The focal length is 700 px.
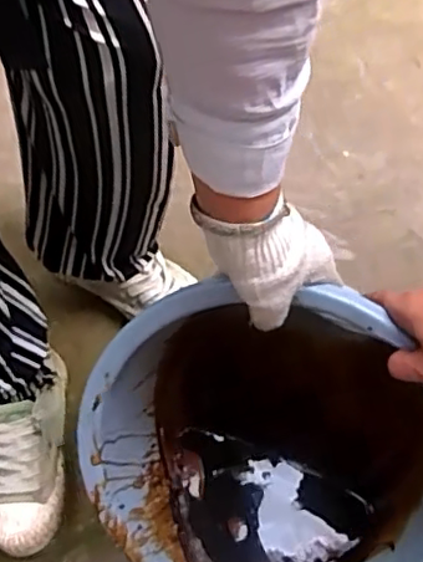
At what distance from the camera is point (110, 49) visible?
1.707 ft

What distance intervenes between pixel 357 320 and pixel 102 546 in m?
0.423

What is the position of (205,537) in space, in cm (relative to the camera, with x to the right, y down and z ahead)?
(-0.6, 26.1, 69.4)

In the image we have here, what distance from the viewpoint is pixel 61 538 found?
0.758 metres

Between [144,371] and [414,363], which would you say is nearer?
[414,363]

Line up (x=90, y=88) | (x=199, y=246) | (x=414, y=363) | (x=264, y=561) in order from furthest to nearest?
(x=199, y=246) → (x=264, y=561) → (x=90, y=88) → (x=414, y=363)

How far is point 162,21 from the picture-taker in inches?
14.81

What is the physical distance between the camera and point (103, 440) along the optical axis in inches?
25.18

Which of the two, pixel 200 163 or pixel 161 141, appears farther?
pixel 161 141

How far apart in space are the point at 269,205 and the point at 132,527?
366mm

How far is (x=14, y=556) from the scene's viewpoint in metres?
0.715

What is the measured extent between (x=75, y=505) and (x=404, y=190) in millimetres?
604

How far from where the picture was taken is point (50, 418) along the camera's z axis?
0.771m

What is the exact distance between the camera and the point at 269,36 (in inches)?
13.75

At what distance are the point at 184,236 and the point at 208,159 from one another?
48.6 cm

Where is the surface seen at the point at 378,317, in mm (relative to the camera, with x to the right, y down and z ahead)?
(124, 27, 517)

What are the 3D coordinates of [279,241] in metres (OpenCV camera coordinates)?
(0.046, -0.026, 0.482)

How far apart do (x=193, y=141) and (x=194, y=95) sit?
35 mm

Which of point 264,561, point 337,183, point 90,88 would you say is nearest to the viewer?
point 90,88

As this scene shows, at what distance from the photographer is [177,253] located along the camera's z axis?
0.924 meters

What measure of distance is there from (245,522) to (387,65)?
2.570 ft

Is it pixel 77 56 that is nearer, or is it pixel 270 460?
pixel 77 56

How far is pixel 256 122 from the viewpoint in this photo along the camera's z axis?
396mm
